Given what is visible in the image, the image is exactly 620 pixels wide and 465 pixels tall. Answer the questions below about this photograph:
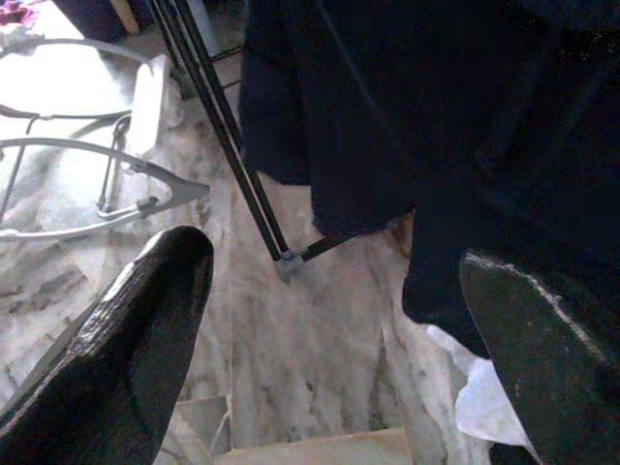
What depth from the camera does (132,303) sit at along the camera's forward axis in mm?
64

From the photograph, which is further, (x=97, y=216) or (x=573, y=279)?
(x=97, y=216)

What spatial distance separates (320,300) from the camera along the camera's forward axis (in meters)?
0.813

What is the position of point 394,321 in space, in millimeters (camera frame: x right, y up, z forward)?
(160, -175, 777)

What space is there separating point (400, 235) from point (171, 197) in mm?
524

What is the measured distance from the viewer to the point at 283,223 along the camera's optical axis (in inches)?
36.00

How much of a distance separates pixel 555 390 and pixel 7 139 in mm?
929

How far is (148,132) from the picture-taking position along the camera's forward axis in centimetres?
84.5

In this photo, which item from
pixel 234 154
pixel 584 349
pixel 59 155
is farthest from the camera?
pixel 59 155

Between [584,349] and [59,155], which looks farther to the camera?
[59,155]

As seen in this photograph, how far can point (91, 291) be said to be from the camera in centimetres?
87.2

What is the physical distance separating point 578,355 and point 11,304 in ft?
3.578

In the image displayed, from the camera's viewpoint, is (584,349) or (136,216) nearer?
(584,349)

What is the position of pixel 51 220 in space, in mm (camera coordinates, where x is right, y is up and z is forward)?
(-656, 30, 985)

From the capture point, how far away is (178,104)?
3.128 ft

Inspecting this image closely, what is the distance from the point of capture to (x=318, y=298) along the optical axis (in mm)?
815

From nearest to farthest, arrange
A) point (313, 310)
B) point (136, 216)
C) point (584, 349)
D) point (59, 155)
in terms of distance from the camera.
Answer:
point (584, 349) → point (313, 310) → point (136, 216) → point (59, 155)

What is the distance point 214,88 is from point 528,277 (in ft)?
1.993

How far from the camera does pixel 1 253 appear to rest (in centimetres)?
94.8

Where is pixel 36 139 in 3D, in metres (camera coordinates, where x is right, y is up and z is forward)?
(-0.520, 0.176, 0.737)

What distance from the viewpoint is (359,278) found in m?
0.830

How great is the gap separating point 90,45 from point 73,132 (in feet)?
1.014

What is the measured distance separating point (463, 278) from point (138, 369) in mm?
76
